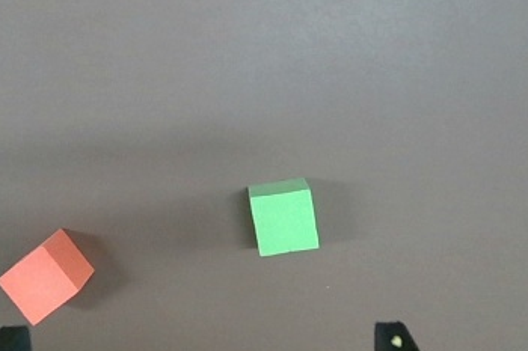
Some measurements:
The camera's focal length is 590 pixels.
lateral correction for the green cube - Right
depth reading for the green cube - 22 inches
